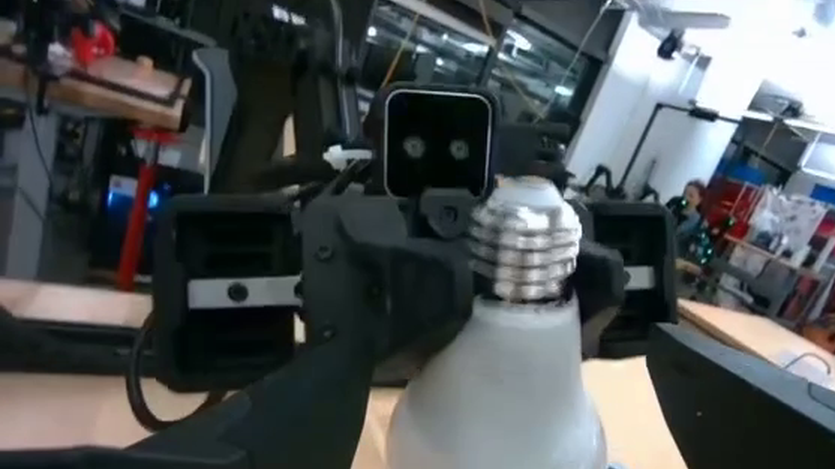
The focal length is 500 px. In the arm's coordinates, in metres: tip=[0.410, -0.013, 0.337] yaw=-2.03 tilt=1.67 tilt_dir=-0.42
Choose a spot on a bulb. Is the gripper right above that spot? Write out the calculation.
Bulb: pixel (495, 415)
Where the gripper would land: (523, 347)
Error right in the image: about 0.000 m
Error up in the image: about 0.000 m
Image right, in the arm's axes = (cos(yaw), sin(yaw)) = (cos(-2.03), sin(-2.03)) = (-0.443, -0.896)
Image up, in the arm's axes = (-sin(yaw), cos(yaw)) = (0.896, -0.443)
Move = error right * image right + error up * image up = 0.000 * (-0.443, -0.896) + 0.000 * (0.896, -0.443) = (0.000, 0.000) m
New position = tip + move = (0.410, -0.013) + (0.000, 0.000) = (0.410, -0.013) m
Distance to move = sqrt(0.000^2 + 0.000^2) = 0.000 m
Lined up (within 0.02 m)? 0.000 < 0.02, so yes
